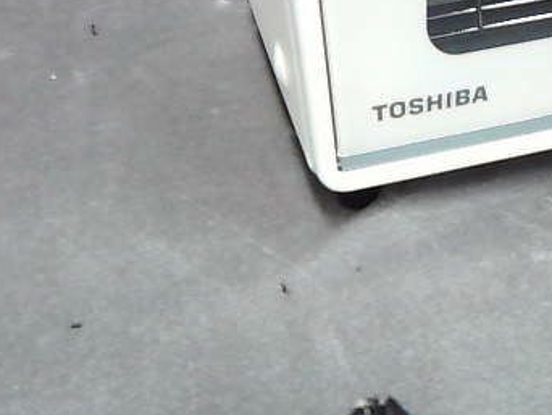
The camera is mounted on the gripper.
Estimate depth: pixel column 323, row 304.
Around 250 mm.
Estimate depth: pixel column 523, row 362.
Around 217 mm.
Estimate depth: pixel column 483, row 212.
Around 276 mm.
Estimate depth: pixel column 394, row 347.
Around 230 mm.
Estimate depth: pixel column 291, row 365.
Around 231 mm.
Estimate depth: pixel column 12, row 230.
Around 307 mm.
